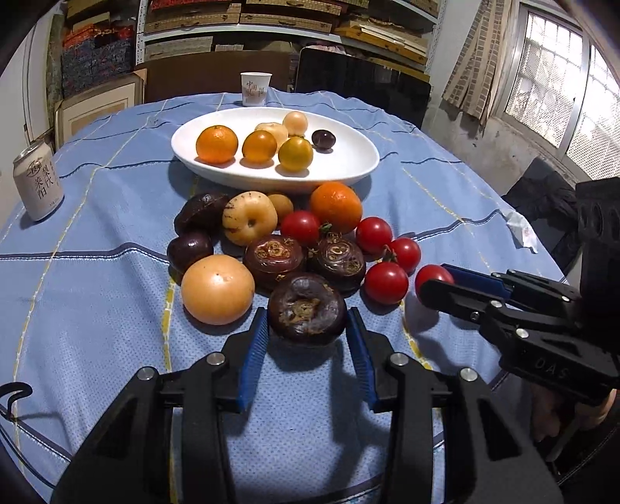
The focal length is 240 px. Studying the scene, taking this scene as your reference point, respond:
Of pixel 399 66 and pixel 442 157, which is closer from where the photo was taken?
pixel 442 157

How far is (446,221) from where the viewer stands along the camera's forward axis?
0.253 metres

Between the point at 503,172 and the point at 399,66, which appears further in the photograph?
the point at 399,66

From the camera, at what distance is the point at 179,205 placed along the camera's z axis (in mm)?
198

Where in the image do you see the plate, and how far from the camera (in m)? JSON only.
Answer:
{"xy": [349, 163], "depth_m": 0.287}

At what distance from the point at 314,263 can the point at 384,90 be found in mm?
1579

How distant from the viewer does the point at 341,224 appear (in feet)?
0.588

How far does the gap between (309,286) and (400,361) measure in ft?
0.196

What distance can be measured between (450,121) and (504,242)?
1.564 m

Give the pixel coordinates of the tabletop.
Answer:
[97,310]

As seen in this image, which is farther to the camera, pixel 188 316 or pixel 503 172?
pixel 503 172

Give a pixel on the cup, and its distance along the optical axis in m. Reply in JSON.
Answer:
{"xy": [255, 89], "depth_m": 0.429}

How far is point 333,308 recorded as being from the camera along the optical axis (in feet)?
0.372

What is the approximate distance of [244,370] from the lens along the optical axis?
0.075m

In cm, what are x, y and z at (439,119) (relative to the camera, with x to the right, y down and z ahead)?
(98.4, -100.9, 134.7)

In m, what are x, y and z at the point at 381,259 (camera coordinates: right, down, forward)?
(0.062, 0.003, 0.188)

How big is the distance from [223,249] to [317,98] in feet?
2.047

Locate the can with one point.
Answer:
[38,180]

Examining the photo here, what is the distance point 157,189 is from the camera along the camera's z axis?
0.210 meters

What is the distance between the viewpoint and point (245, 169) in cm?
23.8

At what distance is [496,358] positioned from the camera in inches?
5.18
